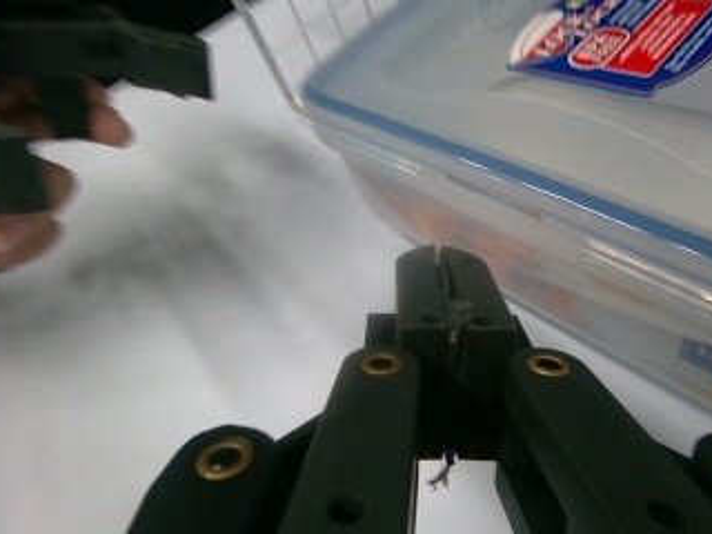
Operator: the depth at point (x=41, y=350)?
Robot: 26.1cm
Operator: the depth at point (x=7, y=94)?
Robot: 21.2cm
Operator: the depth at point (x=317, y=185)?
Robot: 26.9cm
